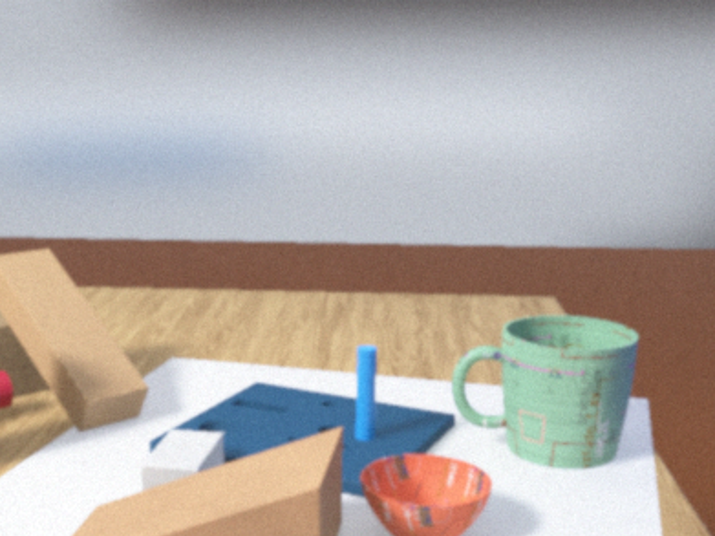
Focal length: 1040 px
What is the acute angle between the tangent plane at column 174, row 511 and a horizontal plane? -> Approximately 22°
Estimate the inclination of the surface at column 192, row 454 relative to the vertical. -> Approximately 89°
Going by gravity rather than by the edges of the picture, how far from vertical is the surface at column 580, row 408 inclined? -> Approximately 5°
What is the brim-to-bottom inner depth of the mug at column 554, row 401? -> Approximately 0.086 m
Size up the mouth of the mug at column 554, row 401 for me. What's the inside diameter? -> Approximately 0.090 m
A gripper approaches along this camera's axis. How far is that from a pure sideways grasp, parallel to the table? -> Approximately 12°
